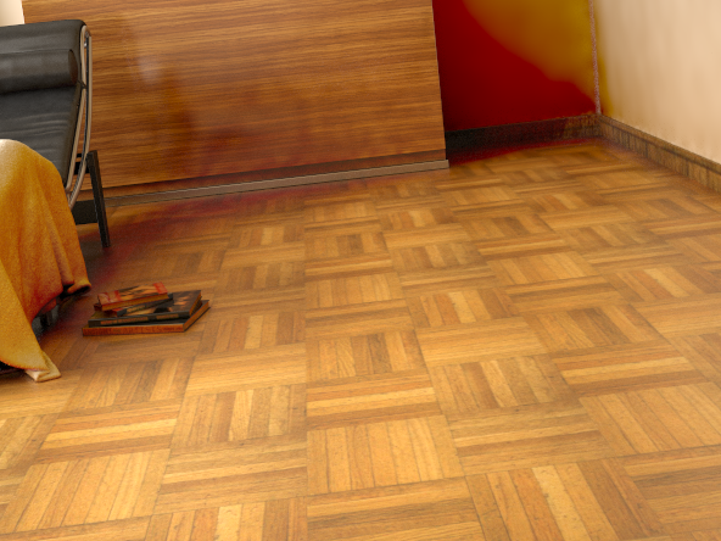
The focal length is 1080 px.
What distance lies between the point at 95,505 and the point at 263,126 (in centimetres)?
279

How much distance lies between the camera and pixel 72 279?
2.97 meters

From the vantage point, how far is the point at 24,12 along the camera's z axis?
4.31 metres

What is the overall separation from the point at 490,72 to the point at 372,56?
28.8 inches

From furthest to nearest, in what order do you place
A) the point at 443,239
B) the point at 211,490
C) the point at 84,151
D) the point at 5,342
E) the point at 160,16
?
the point at 160,16 → the point at 84,151 → the point at 443,239 → the point at 5,342 → the point at 211,490

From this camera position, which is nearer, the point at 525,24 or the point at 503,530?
the point at 503,530

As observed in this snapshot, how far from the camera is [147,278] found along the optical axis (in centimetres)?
332

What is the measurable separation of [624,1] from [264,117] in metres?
1.57

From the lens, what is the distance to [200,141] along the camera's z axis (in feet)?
14.7

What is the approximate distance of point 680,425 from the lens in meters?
1.92

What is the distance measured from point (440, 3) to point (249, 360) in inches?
110

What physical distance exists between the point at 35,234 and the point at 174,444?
983mm

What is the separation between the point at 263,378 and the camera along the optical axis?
7.79 ft

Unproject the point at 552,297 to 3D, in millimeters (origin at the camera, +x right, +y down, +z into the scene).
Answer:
(478, 67, 2699)

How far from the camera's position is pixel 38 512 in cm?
187

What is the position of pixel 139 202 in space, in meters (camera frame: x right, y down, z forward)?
(-0.94, -0.29, 4.55)

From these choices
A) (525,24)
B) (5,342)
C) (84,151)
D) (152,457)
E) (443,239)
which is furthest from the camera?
(525,24)

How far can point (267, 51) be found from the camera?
14.4 ft

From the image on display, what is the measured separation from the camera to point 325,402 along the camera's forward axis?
2.20 m

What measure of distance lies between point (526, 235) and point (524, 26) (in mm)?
1858

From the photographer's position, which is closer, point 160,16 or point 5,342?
point 5,342

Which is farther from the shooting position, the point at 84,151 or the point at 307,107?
the point at 307,107

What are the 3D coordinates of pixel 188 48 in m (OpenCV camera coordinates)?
(-0.71, -0.92, 4.38)
